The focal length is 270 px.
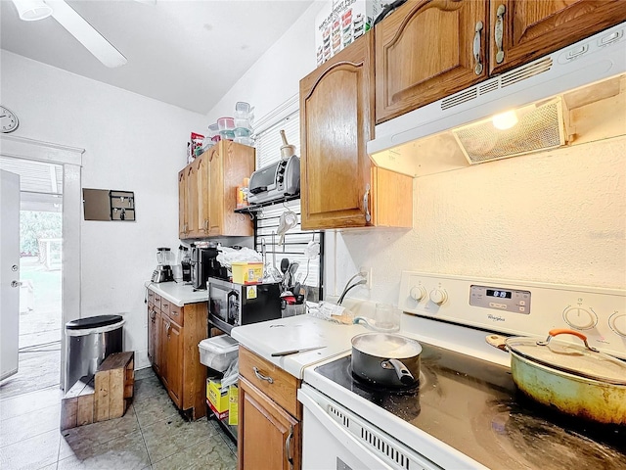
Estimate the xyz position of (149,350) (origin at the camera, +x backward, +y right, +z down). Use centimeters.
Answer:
(-295, -178, 125)

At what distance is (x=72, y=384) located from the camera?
2.29 m

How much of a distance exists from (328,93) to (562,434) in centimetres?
136

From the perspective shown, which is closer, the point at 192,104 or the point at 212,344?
the point at 212,344

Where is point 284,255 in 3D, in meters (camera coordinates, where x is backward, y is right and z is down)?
(-2.13, -0.23, 0.16)

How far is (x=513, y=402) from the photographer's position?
2.23ft

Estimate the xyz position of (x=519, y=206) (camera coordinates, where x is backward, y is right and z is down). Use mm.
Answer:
(-956, 727, -101)

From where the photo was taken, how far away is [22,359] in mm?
3227

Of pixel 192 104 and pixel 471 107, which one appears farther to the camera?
pixel 192 104

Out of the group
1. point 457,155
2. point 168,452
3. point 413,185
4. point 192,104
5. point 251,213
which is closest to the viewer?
point 457,155

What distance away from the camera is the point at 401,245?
4.30 feet

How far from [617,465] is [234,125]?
288 cm

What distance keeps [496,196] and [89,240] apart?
3486mm

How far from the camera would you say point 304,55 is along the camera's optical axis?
6.44 feet

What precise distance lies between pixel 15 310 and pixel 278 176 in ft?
11.1

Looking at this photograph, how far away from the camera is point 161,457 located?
1.66 m

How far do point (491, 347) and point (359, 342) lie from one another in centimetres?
48

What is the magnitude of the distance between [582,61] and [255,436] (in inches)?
61.1

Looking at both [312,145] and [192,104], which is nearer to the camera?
[312,145]

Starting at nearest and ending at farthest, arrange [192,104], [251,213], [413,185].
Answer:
[413,185]
[251,213]
[192,104]

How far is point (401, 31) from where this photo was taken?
3.10ft

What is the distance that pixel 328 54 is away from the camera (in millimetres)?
1361

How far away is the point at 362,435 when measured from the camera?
668 millimetres
